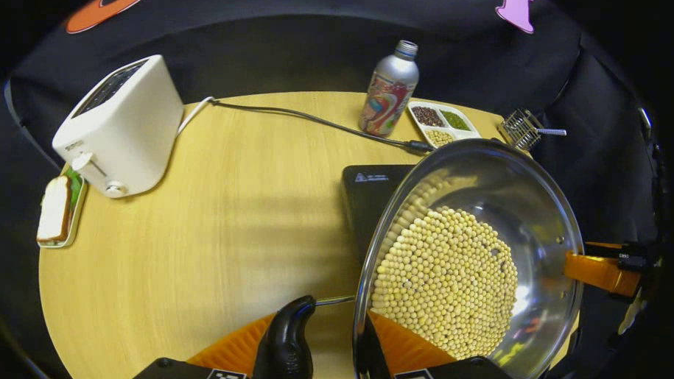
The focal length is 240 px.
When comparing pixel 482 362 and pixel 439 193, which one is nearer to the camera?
pixel 482 362

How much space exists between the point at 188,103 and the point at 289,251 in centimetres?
39.6

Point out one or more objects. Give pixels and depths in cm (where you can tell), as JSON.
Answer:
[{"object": "white toaster", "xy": [118, 129]}, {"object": "pot", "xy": [521, 191], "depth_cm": 18.6}, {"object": "table", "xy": [211, 235], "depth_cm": 24.8}, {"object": "black cord", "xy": [328, 124]}, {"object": "plate", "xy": [80, 213]}]

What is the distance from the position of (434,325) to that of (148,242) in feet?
1.121

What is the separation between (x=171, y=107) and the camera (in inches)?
11.63

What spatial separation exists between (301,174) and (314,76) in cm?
25.3

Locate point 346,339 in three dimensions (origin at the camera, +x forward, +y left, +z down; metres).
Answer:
(0.199, -0.012, 0.176)

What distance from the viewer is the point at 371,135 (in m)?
0.364

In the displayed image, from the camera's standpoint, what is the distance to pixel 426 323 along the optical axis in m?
0.149

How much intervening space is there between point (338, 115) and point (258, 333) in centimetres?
37.9

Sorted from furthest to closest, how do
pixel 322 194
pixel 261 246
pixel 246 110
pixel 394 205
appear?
pixel 246 110 → pixel 322 194 → pixel 261 246 → pixel 394 205

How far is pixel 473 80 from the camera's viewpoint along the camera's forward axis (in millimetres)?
494

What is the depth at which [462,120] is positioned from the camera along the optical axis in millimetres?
431

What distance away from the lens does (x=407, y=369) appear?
0.208 feet

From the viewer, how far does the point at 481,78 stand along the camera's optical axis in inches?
19.15

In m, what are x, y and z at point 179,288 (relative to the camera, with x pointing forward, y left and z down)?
(0.204, 0.182, 0.123)

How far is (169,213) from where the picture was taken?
0.837 feet

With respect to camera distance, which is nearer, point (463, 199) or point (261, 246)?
point (463, 199)
